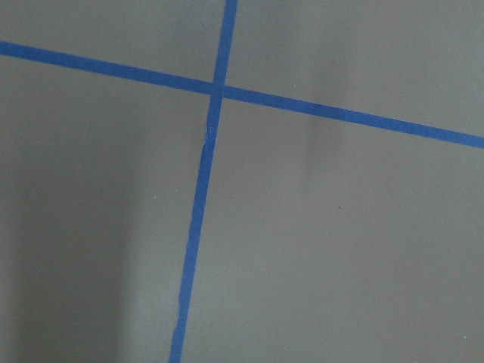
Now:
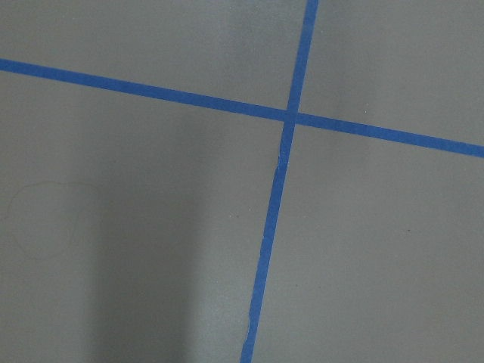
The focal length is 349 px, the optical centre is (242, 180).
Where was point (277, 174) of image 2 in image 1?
[204, 151]
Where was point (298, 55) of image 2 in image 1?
[224, 24]
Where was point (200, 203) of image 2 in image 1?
[121, 184]
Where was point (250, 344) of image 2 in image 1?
[181, 331]
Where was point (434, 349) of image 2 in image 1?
[365, 322]
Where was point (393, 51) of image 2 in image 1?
[322, 23]
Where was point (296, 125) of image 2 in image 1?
[224, 99]
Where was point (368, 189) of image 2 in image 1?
[299, 166]
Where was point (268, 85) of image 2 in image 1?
[193, 55]
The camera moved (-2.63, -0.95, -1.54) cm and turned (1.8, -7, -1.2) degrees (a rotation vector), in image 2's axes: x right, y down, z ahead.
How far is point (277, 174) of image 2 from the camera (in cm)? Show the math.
Match in image 1: (204, 151)
Lens distortion: small
With the camera's turn undone = (204, 151) rotated by (-1.8, 7, 1.2) degrees = (247, 162)
Parallax in x = 247 - 277 = -30 px
Pixels from centre = 247 - 242 = 5 px
Depth = (focal length * move right - pixels from centre * move ahead) / parallax = (349 * (-2.63) - 5 * (-1.54)) / (-30) = (-917.87 - (-7.7)) / (-30) = -910.17 / (-30) = 30.3 cm
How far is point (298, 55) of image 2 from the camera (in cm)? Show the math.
Match in image 1: (224, 24)
Lens distortion: small
With the camera's turn undone = (224, 24) rotated by (-1.8, 7, 1.2) degrees = (270, 37)
Parallax in x = 270 - 298 = -28 px
Pixels from centre = 270 - 242 = 28 px
Depth = (focal length * move right - pixels from centre * move ahead) / parallax = (349 * (-2.63) - 28 * (-1.54)) / (-28) = (-917.87 - (-43.12)) / (-28) = -874.75 / (-28) = 31.2 cm
